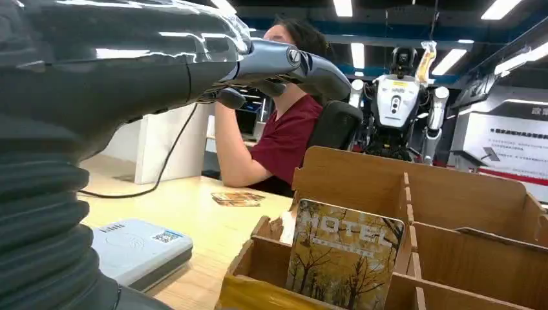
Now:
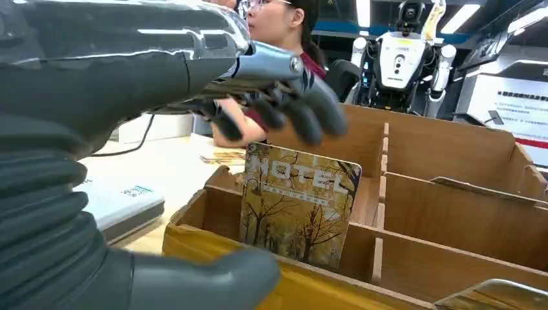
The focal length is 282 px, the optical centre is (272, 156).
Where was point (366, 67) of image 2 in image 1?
[362, 105]
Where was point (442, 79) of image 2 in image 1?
[438, 119]
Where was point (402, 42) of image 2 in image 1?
[398, 84]
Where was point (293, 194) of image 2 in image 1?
[340, 246]
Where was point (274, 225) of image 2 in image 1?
[321, 275]
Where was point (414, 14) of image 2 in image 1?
[407, 59]
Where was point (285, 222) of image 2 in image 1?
[332, 272]
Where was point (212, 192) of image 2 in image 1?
[258, 242]
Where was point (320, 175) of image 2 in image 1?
[366, 230]
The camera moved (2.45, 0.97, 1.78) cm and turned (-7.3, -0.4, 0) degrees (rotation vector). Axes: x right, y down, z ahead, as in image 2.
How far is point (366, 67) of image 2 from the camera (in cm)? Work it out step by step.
In image 1: (362, 105)
Lens distortion: small
Without the rotation = (362, 105) rotated by (7.3, 0.4, 0) degrees = (367, 67)
Shift in x = 367 − 366 = 1 px, too small to triangulate
Depth ≈ 206.2 cm
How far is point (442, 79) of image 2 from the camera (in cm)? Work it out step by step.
In image 1: (438, 119)
Lens distortion: small
Without the rotation = (438, 119) rotated by (7.3, 0.4, 0) degrees = (445, 81)
Shift in x = 445 − 442 = 3 px, too small to triangulate
Depth ≈ 183.0 cm
